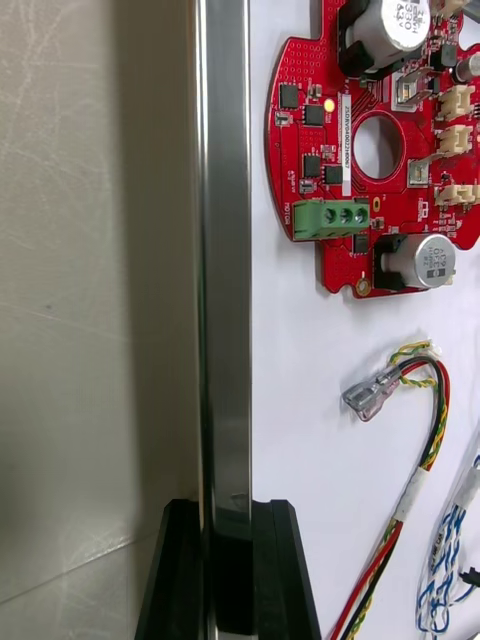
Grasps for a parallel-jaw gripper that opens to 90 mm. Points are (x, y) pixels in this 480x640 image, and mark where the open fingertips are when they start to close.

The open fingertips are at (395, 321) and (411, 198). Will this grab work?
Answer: Yes

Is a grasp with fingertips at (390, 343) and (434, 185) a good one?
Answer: Yes

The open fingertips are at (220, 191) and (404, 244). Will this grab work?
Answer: No

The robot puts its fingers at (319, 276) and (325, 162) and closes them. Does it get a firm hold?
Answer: Yes

